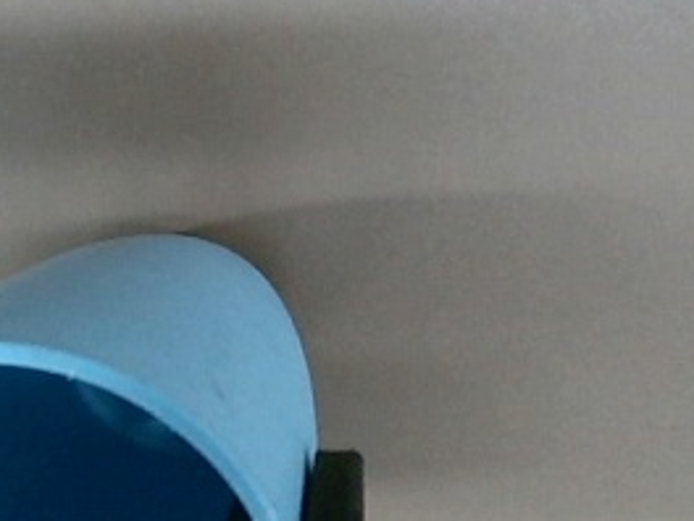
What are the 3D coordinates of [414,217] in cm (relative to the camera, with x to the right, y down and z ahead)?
(1.5, -1.0, 22.5)

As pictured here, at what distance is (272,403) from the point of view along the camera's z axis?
16.4 centimetres

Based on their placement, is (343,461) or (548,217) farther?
(548,217)

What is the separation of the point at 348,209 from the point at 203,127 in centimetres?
3.6

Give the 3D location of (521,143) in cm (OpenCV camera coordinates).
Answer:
(3.8, -2.6, 21.9)

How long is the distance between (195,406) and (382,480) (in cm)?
11.3

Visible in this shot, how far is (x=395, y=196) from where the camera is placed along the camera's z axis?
0.734ft

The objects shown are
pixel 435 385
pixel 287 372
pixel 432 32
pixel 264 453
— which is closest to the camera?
pixel 264 453

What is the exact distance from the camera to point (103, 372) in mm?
133

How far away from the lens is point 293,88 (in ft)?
0.714

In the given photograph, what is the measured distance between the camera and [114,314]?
0.494 feet

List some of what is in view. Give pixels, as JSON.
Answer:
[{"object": "cup", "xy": [90, 398]}]

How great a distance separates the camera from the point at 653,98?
0.215 meters

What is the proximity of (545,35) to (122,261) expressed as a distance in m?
0.099

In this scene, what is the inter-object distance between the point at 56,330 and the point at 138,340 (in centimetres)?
1.1

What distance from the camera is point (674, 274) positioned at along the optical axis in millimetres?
226

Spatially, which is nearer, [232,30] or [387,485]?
[232,30]

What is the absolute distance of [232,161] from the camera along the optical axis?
0.731 feet
